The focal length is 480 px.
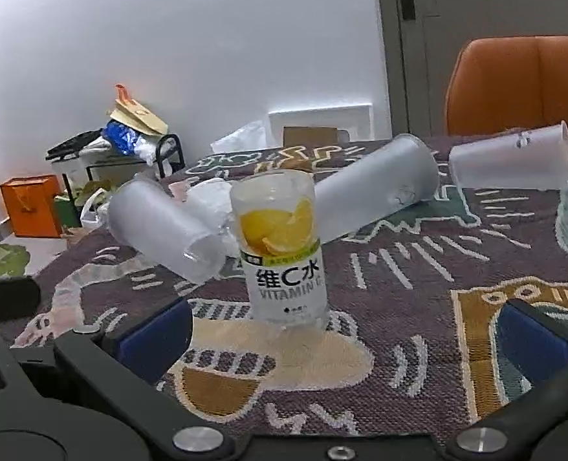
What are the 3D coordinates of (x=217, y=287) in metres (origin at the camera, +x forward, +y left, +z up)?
(0.469, 0.066, -0.056)

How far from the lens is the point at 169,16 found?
1968mm

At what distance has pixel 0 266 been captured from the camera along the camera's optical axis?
7.594 ft

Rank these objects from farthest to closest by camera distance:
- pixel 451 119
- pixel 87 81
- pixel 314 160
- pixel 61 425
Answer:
pixel 87 81 > pixel 451 119 > pixel 314 160 > pixel 61 425

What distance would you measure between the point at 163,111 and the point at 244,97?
414 millimetres

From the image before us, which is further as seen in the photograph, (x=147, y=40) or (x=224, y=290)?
(x=147, y=40)

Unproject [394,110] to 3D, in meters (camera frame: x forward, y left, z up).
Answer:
(1.907, -0.453, 0.494)

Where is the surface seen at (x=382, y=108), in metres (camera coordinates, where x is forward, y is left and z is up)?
(1.920, -0.401, 0.504)

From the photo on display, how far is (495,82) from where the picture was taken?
90.8 cm

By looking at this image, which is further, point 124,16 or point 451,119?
point 124,16

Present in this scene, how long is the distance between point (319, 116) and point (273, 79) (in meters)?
0.253

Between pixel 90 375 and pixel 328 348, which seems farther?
pixel 328 348

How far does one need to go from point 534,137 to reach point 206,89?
179.1cm

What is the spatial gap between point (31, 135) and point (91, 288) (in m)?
2.381

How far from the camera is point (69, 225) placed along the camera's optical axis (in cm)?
238.5

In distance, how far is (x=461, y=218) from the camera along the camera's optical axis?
0.500 metres

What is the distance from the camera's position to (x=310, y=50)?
6.197 feet

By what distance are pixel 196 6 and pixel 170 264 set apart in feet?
5.782

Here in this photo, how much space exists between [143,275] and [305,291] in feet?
0.763

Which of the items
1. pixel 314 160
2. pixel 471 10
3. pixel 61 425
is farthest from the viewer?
pixel 471 10

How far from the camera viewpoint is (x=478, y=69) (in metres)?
0.908

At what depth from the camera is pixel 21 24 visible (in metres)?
2.162

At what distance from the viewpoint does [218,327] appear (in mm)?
409
